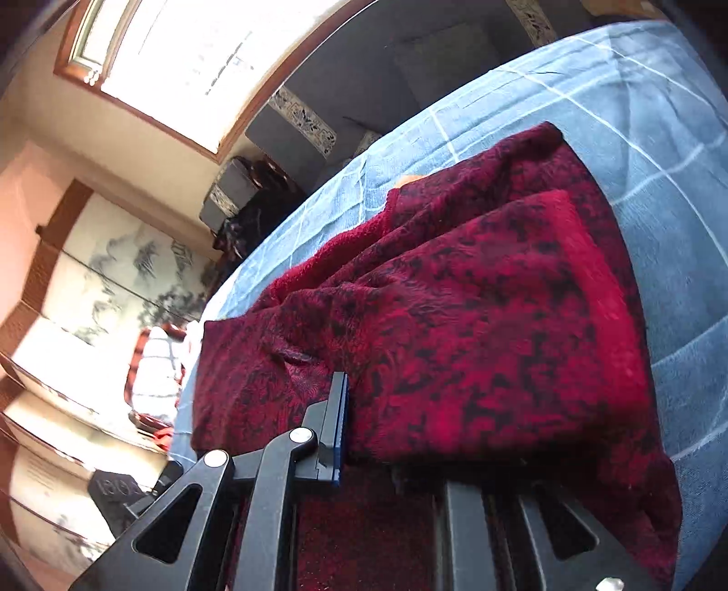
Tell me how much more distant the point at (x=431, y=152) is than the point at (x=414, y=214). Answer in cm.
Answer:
6.0cm
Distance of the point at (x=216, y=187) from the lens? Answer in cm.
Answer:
132.5cm
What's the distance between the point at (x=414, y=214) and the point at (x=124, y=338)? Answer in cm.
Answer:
207.9cm
